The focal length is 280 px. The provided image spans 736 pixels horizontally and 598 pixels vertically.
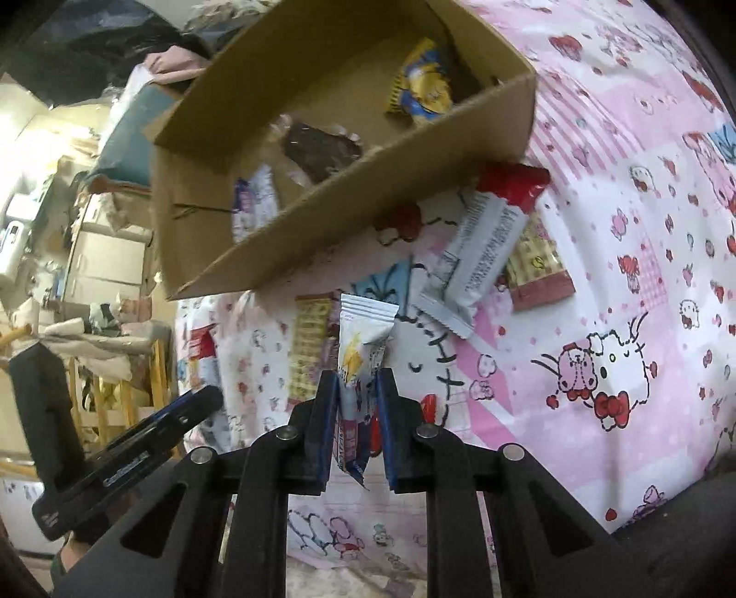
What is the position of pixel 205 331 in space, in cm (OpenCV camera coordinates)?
(-11.3, 1.9, 19.0)

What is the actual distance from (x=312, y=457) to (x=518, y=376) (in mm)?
120

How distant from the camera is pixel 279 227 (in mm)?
144

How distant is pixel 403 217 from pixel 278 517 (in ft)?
0.631

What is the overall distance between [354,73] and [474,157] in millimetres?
163

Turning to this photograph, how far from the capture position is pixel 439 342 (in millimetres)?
168

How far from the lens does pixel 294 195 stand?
24.3 centimetres

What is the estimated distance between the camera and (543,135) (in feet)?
0.441

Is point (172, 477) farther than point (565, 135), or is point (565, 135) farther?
point (565, 135)

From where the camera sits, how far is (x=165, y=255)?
0.207 m

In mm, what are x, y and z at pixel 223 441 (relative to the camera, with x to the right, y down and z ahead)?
(-99, 101, 178)

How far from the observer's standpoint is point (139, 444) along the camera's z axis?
0.334 ft

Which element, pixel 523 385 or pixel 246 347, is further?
pixel 246 347

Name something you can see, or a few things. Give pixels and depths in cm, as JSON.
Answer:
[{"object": "yellow-red packet", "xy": [538, 272], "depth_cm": 12.8}, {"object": "box", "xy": [368, 193], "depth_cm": 14.6}, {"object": "white-and-red wrapper", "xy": [483, 244], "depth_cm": 13.7}]

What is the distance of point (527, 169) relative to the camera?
4.65 inches

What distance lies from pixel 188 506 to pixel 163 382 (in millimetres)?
1607

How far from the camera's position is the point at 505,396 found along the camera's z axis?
0.136 meters

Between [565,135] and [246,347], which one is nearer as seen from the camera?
[565,135]
